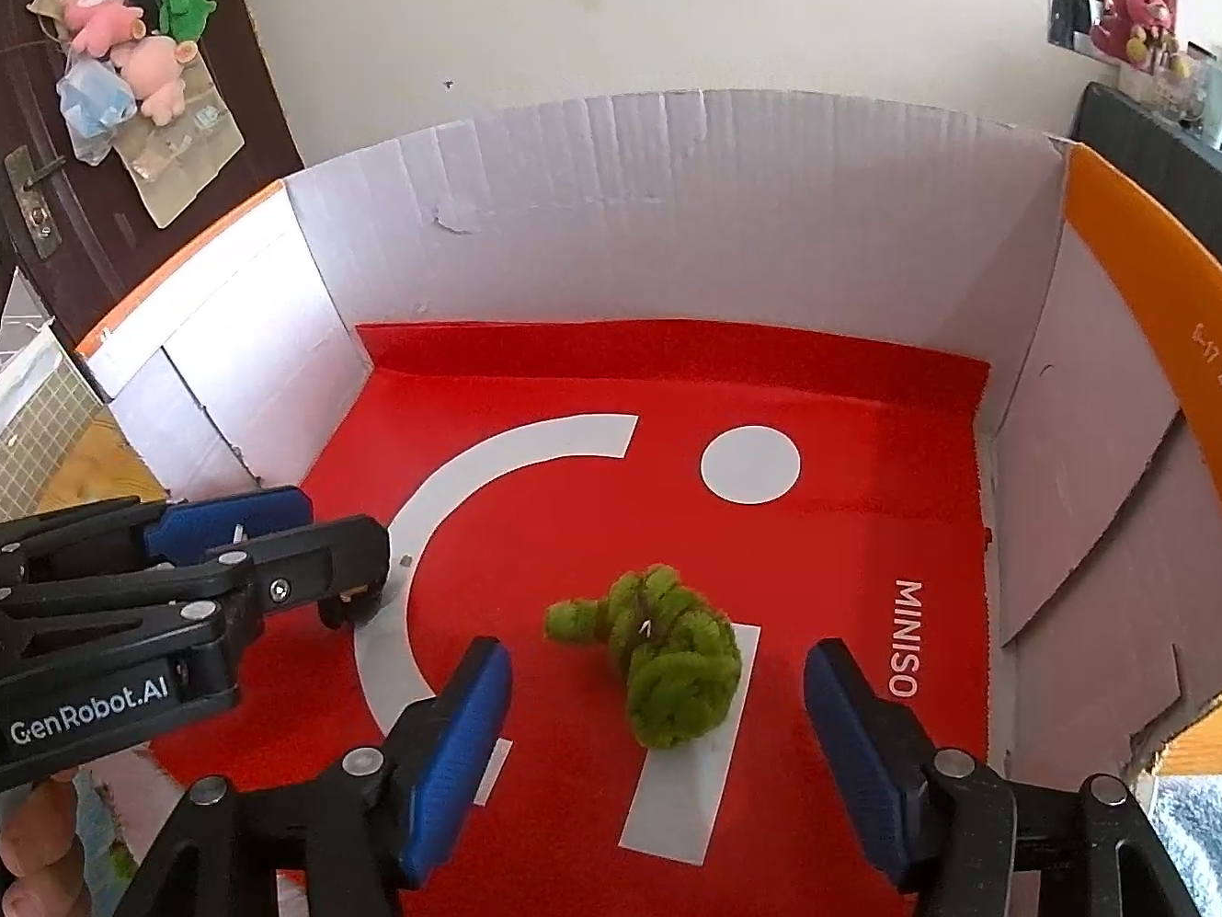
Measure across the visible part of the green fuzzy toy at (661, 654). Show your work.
True span ≈ 4.1 cm
Endpoints: (608, 594), (721, 723)
Span in the image = sqrt((721 - 608)^2 + (723 - 594)^2) = 171 px
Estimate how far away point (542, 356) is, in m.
0.213
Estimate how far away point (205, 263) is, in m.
0.143
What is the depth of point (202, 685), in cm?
6.8
